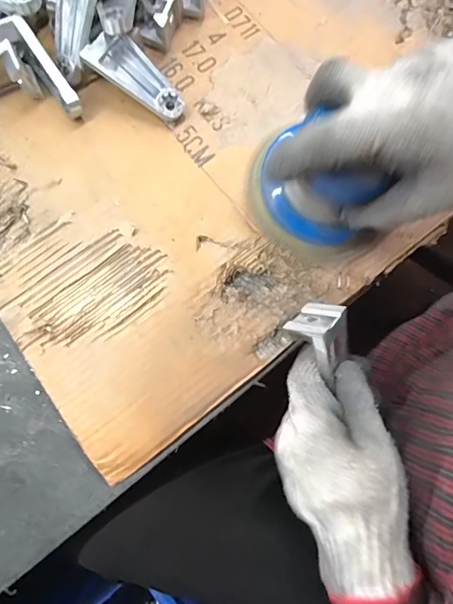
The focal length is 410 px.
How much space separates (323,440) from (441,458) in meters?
0.096

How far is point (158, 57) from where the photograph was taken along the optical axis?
0.377 m

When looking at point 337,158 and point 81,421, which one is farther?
point 81,421

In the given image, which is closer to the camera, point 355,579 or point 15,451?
point 355,579

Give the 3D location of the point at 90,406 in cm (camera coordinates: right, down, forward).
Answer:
(-10.5, 8.0, 31.8)

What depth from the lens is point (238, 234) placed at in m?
0.348

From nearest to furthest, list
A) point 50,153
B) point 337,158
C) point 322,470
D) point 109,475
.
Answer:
point 337,158 < point 322,470 < point 109,475 < point 50,153

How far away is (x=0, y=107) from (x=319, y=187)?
1.008ft

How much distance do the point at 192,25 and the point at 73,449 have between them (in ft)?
1.305

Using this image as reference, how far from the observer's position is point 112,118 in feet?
1.191

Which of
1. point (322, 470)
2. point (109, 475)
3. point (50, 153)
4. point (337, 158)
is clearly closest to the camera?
point (337, 158)

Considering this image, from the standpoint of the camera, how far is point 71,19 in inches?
13.25

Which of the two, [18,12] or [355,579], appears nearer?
[355,579]

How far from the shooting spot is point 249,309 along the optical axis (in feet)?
1.117

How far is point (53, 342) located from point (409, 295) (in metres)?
0.419

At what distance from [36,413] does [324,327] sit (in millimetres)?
234

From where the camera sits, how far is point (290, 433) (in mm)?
297

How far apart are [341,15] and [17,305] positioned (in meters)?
0.413

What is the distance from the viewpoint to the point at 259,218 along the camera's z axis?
349 millimetres

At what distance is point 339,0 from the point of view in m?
0.395

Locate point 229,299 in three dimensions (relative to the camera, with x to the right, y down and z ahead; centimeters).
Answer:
(0.2, -0.2, 34.2)

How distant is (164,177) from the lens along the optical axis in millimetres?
356

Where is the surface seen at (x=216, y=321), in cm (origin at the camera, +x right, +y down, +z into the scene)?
(-0.9, 1.6, 33.7)
